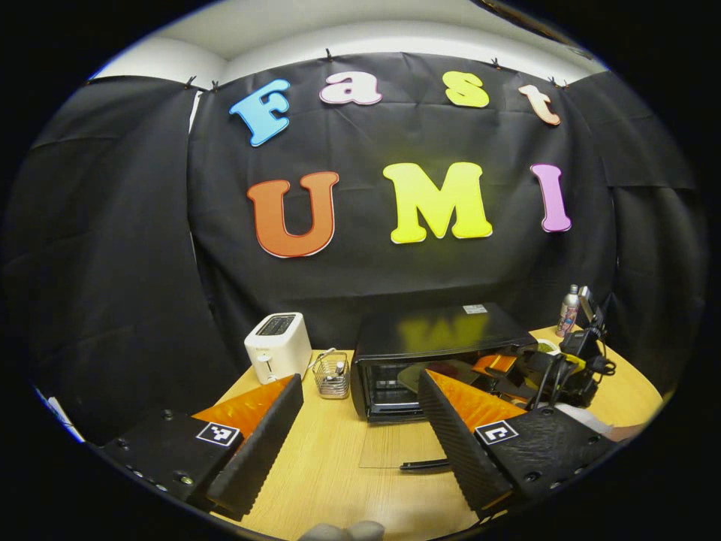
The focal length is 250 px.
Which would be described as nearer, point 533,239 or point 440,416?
point 440,416

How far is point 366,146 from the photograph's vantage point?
2.117ft

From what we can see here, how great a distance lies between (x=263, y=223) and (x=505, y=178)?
79.9 centimetres

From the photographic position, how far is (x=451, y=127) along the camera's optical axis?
62.0 cm

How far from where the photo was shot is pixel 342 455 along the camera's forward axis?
29.1cm

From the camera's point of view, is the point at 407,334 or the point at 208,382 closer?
the point at 407,334

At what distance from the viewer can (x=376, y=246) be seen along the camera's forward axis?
68.5 centimetres

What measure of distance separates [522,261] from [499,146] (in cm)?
45.3

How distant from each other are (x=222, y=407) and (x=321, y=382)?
17.22 inches

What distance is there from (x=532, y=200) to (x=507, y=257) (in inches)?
9.86

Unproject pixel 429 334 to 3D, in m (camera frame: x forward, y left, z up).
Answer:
(0.386, -0.118, -0.125)

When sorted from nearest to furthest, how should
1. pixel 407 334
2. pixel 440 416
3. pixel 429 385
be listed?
pixel 440 416
pixel 429 385
pixel 407 334

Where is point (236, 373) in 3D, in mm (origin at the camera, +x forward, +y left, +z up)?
(750, 474, -444)

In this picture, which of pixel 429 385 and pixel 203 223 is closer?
pixel 429 385

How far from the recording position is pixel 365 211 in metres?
0.68

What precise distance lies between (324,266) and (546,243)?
29.51 inches

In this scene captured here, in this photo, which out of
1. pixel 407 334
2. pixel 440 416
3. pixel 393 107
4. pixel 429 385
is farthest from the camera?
pixel 393 107

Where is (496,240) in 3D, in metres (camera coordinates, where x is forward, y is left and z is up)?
(0.660, -0.426, 0.110)

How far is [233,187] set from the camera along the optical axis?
0.66 meters

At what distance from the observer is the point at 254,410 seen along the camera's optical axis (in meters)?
0.09

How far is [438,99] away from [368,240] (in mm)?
640

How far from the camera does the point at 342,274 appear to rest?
27.30 inches

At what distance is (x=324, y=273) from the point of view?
0.69 meters
